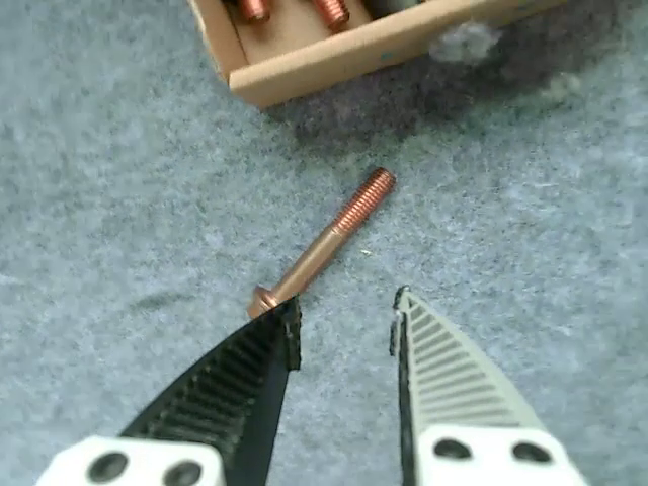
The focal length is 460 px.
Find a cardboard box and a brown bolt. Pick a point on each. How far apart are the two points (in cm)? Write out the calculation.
Cardboard box: pixel (287, 58), depth ≈ 12.0 cm
Brown bolt: pixel (314, 260), depth ≈ 17.4 cm
Offset across the image ≈ 5.5 cm
Depth offset = 17.4 - 12.0 = 5.4 cm
Straight-line distance = √(offset across the image² + depth offset²) = √(5.5² + 5.4²) = 7.7 cm
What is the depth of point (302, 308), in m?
0.185
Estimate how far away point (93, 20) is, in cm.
17.0
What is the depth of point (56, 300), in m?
0.187
